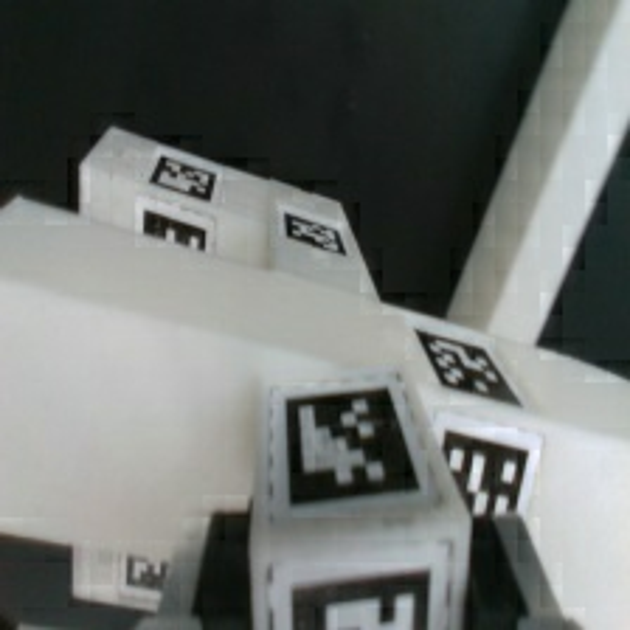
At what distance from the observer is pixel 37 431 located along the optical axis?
0.307 feet

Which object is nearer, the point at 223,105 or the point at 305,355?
the point at 305,355

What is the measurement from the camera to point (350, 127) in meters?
0.180

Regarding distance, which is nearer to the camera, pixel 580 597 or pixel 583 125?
pixel 580 597

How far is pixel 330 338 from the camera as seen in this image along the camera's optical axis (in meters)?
0.103

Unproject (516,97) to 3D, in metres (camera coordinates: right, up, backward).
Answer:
(0.082, 0.050, -0.186)

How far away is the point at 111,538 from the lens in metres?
0.099

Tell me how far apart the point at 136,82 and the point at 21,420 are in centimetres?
9.5

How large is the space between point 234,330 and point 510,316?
118 millimetres

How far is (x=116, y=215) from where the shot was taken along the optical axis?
0.425ft

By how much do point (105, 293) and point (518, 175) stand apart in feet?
0.510

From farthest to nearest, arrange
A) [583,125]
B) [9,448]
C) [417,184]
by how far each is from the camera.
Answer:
1. [417,184]
2. [583,125]
3. [9,448]

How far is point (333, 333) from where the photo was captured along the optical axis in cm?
10.4

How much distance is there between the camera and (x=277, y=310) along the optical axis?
0.106 meters

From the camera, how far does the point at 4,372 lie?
0.294ft

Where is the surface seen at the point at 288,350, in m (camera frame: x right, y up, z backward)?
(-0.007, -0.005, -0.097)

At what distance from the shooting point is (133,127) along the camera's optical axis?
0.169 meters

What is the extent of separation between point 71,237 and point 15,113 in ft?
0.303

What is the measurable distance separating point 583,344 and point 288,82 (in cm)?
15.5

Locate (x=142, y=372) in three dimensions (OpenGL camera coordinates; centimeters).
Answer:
(-3.7, -0.7, -9.3)

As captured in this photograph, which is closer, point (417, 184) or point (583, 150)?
point (583, 150)

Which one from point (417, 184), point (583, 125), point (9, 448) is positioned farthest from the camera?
point (417, 184)

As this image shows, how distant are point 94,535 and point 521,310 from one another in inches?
5.86
